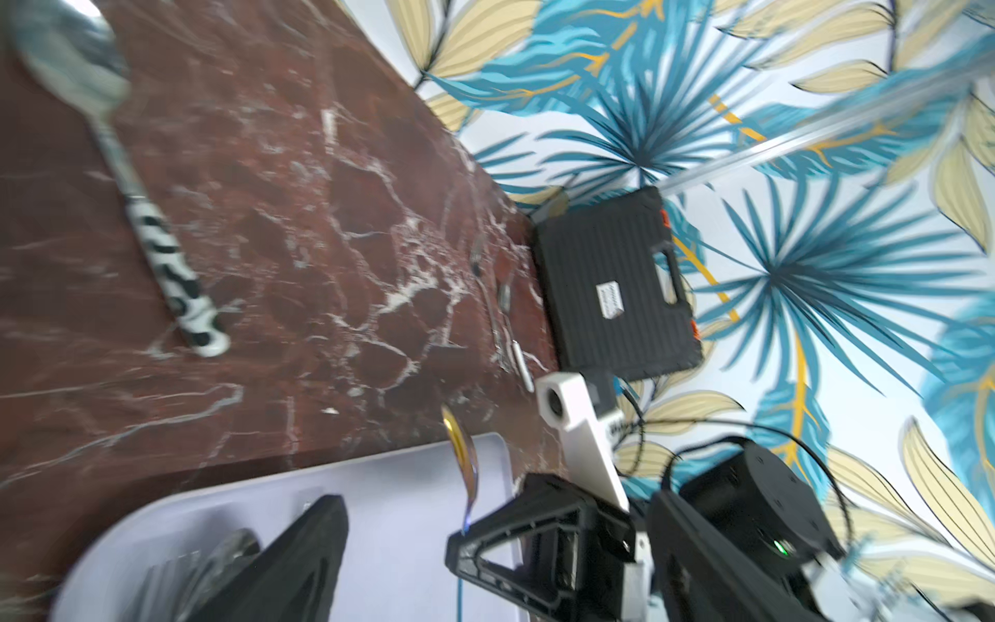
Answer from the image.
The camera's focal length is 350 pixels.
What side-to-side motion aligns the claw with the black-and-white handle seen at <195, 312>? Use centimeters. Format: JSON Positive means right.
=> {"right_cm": -16.2}
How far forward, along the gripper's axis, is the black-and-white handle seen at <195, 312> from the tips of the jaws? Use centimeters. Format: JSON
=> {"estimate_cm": 10.4}
